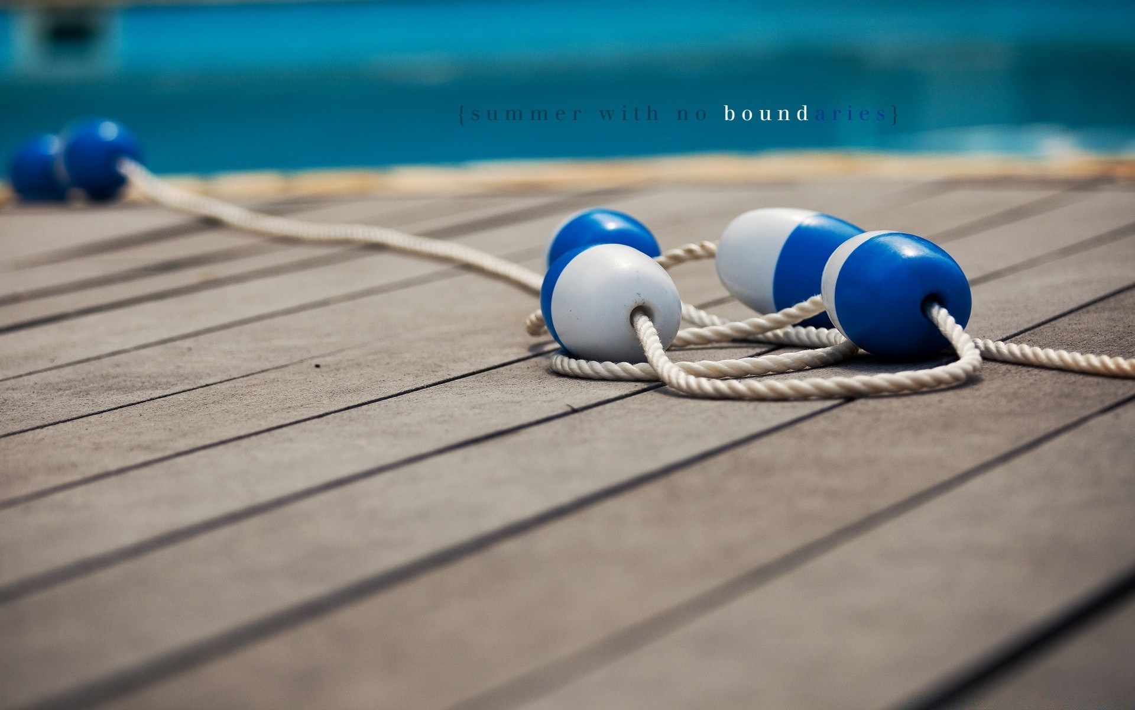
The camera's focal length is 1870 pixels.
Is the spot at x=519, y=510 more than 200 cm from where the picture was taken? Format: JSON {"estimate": false}
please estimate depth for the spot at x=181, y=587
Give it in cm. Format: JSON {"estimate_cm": 104.1}
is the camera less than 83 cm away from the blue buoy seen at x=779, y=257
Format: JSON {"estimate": false}
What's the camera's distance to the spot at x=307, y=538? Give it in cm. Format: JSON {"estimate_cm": 107.9}
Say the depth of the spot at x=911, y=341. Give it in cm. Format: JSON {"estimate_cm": 128.7}
